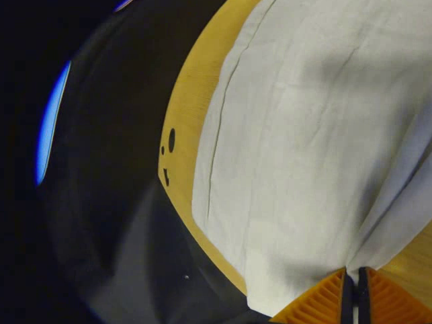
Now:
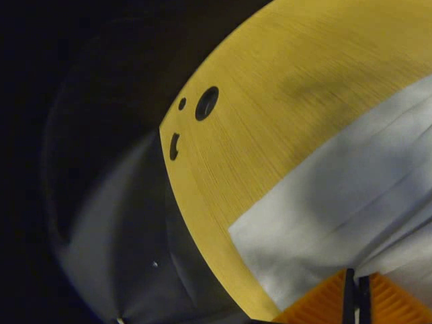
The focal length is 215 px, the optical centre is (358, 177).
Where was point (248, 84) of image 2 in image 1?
[184, 118]
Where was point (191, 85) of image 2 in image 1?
[164, 132]
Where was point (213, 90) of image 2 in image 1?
[173, 130]
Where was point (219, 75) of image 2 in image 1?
[173, 120]
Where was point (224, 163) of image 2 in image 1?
[184, 165]
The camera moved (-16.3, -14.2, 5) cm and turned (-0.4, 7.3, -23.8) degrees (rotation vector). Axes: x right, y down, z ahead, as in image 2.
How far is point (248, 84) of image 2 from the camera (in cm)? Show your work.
Match in image 1: (184, 118)
Lens distortion: too large to triangulate
Depth: about 21.1 cm
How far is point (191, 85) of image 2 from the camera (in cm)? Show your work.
Match in image 1: (164, 132)
Lens distortion: too large to triangulate
Depth: about 26.8 cm
